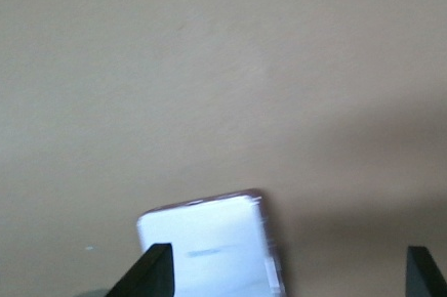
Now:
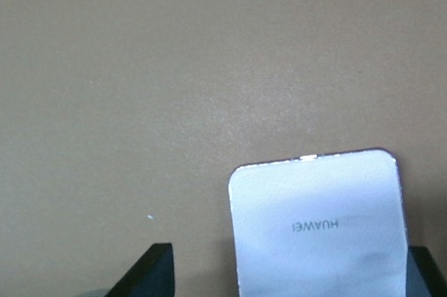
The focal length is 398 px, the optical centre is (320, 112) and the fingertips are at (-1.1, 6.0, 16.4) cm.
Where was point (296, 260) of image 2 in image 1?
[192, 277]
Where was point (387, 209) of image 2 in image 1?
[251, 239]
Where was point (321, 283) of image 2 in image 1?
[210, 292]
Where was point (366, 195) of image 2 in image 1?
[237, 229]
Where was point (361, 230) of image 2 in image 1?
[235, 255]
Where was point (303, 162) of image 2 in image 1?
[192, 207]
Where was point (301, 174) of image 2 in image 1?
[191, 216]
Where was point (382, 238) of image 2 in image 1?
[250, 259]
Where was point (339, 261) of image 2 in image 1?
[222, 276]
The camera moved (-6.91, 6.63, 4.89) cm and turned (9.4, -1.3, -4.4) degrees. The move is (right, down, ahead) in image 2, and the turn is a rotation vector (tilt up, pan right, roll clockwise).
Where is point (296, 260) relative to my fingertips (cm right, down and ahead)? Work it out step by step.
Match in image 1: (192, 277)
Lens distortion: small
Without the rotation = (192, 277) rotated by (-9.4, 1.3, 4.4) degrees = (176, 347)
Disparity in x = 176 − 296 = -120 px
Pixels from centre = 176 − 320 = -144 px
Depth = (focal length × move right − pixels from centre × move ahead) ÷ disparity = (398 × (-6.91) − (-144) × 4.89) ÷ (-120) = (-2750.18 − (-704.16)) ÷ (-120) = -2046.02 ÷ (-120) = 17.1 cm
Right of the camera = (x − centre x) × depth ÷ focal length = (296 − 320) × 17.1 ÷ 398 = -1.0 cm
Down from the camera = (y − centre y) × depth ÷ focal length = (260 − 112) × 17.1 ÷ 398 = 6.4 cm
Offset = (right, down, depth) − fingertips = (-1.0, 6.4, 17.1) − (-1.1, 6.0, 16.4) = (0.1, 0.4, 0.7) cm
Would the fingertips close on that exact spot? maybe
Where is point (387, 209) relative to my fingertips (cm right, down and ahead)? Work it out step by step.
Match in image 1: (251, 239)
Lens distortion: small
Without the rotation = (251, 239) rotated by (-9.4, 1.3, 4.4) degrees = (243, 309)
Disparity in x = 243 − 387 = -144 px
Pixels from centre = 243 − 320 = -77 px
Depth = (focal length × move right − pixels from centre × move ahead) ÷ disparity = (398 × (-6.91) − (-77) × 4.89) ÷ (-144) = (-2750.18 − (-376.53)) ÷ (-144) = -2373.65 ÷ (-144) = 16.5 cm
Right of the camera = (x − centre x) × depth ÷ focal length = (387 − 320) × 16.5 ÷ 398 = 2.8 cm
Down from the camera = (y − centre y) × depth ÷ focal length = (209 − 112) × 16.5 ÷ 398 = 4.0 cm
Offset = (right, down, depth) − fingertips = (2.8, 4.0, 16.5) − (-1.1, 6.0, 16.4) = (3.9, -2.0, 0.1) cm
Would the fingertips close on that exact spot? no
